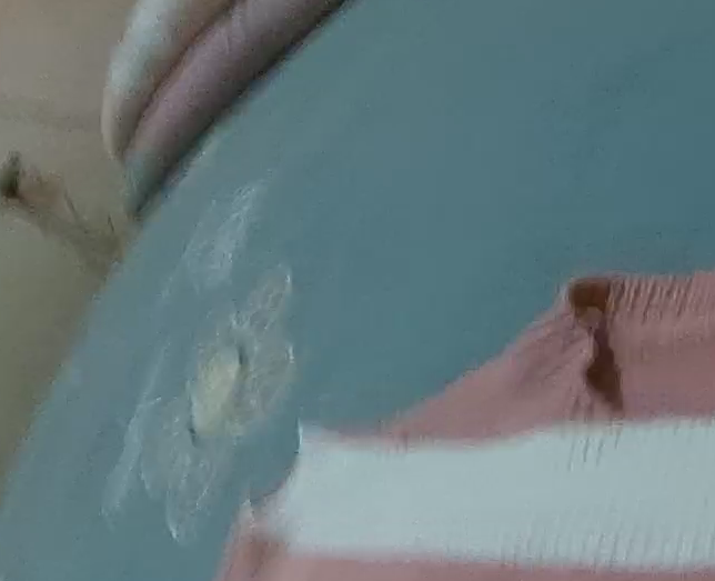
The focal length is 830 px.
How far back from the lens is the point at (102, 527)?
Around 0.640m.
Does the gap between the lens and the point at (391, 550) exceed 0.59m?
No.
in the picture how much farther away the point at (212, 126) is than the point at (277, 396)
Around 0.617m.
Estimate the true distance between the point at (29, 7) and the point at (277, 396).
Around 1.854m.
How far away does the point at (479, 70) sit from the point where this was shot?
Around 0.490m.
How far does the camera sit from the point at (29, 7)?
Around 1.923m.
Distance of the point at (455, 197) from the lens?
Around 0.414m.
